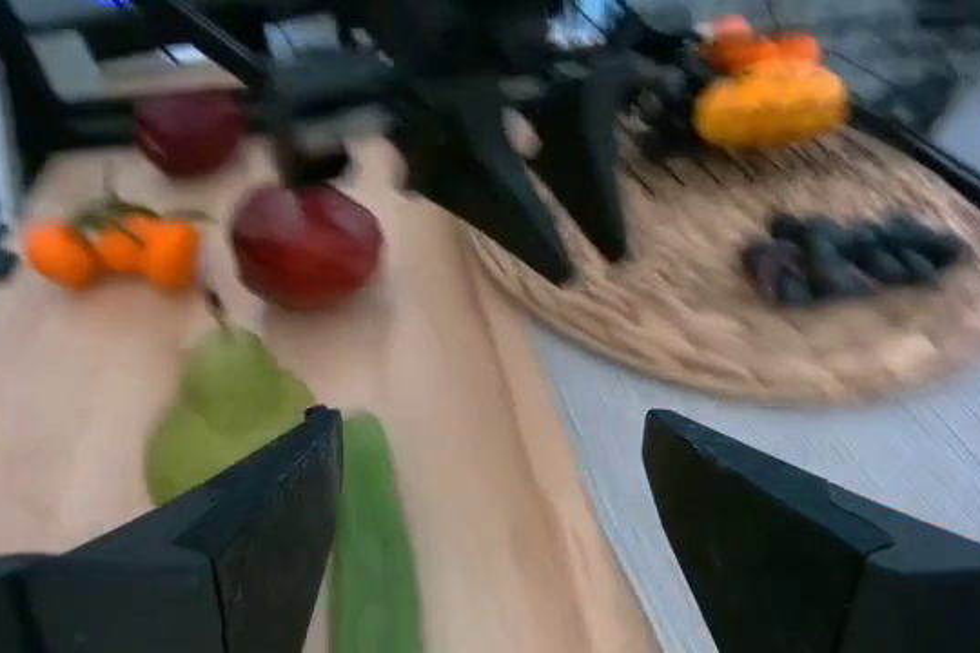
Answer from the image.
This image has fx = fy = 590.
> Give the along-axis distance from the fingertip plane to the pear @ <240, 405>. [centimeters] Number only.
10.9
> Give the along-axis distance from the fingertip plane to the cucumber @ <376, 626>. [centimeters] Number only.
6.9
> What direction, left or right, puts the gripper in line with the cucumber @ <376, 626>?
left
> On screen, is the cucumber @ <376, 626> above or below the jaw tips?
below
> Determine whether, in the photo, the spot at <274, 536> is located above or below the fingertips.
below
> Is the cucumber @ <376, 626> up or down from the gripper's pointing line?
down
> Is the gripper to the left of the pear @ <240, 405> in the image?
no
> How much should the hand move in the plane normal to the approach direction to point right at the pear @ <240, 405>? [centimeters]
left by 9.2, down by 5.3
